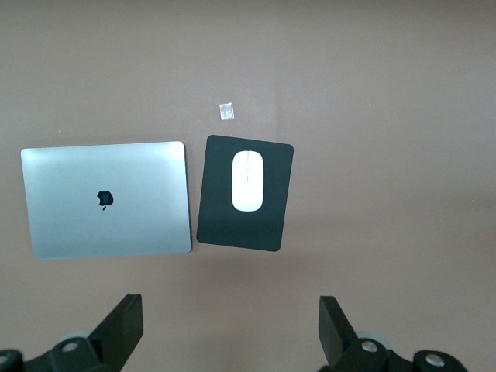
If the image were mirrored left-to-right, which side would the silver laptop be on relative to the white mouse, left or right? Right.
Camera's view: is rightward or leftward the way to push the silver laptop so it ends up touching the white mouse? Rightward.
If a list named the white mouse as the compact one and the silver laptop as the bulky one, would the list contain an error? No.
